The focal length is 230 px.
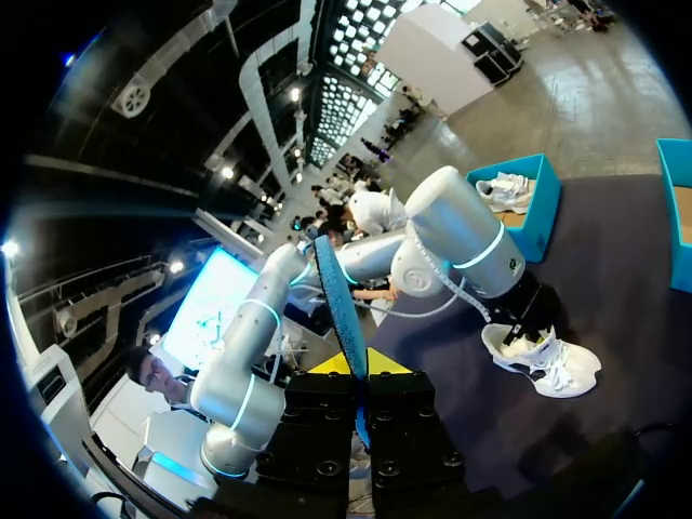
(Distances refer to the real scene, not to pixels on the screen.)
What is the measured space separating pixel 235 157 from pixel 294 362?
5.793 meters

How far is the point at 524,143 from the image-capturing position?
1.842 meters

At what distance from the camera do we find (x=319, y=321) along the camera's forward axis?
3690 millimetres

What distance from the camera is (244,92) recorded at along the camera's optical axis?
3.659 meters

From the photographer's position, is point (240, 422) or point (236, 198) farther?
point (236, 198)

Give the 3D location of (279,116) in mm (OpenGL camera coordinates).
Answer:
(-2526, 4616, -5586)

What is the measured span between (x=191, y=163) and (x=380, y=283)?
5.618 m

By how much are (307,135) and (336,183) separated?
2361 mm

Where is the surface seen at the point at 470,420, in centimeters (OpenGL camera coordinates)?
(26.0, -36.6, -40.3)

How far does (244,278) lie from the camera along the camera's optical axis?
172.3 cm

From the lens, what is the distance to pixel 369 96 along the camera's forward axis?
565.7 cm

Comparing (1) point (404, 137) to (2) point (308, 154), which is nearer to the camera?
(1) point (404, 137)

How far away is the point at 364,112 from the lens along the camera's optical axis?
6111 millimetres

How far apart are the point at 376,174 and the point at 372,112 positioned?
6.960 ft

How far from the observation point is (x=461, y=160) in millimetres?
3030

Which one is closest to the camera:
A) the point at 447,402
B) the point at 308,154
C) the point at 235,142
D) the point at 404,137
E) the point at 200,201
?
the point at 447,402

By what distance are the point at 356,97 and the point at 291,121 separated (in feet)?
7.441

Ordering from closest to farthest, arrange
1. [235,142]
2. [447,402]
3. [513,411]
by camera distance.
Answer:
[513,411], [447,402], [235,142]

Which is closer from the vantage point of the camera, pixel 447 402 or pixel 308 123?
pixel 447 402

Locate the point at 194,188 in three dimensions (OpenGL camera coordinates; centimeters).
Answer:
(-458.1, 211.6, -473.1)

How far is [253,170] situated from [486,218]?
797.9 centimetres

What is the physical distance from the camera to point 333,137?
271.31 inches

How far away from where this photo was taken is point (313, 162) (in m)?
7.058
